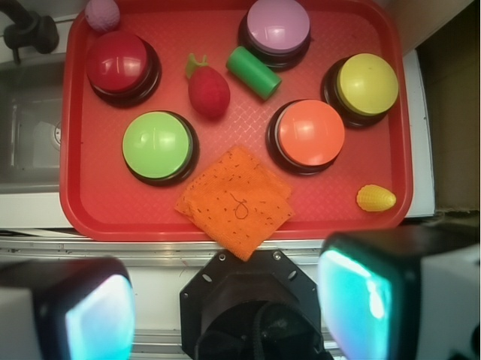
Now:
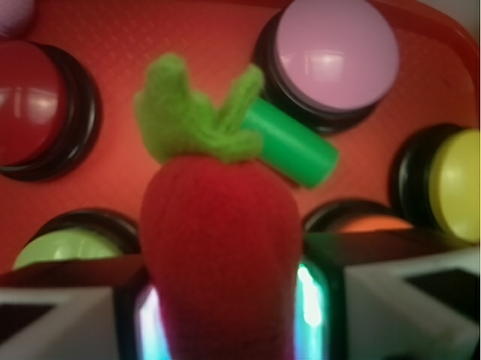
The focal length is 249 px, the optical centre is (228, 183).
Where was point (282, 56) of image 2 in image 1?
[252, 32]
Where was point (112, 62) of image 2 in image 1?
[164, 44]
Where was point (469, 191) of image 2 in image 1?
[360, 84]
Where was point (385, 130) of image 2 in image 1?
[316, 66]
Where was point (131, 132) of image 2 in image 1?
[177, 78]
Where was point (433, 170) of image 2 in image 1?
[337, 77]
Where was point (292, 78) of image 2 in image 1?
[256, 38]
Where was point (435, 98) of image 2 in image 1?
[346, 46]
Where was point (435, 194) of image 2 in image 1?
[340, 88]
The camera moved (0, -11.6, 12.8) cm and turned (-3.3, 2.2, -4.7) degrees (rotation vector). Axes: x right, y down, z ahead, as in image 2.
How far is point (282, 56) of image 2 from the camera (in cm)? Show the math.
In image 1: (252, 32)
Lens distortion: too large to triangulate
Depth by eye ~ 12.8 cm
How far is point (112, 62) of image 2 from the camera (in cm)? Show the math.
In image 1: (164, 44)
Lens distortion: too large to triangulate
Depth by eye ~ 15.4 cm
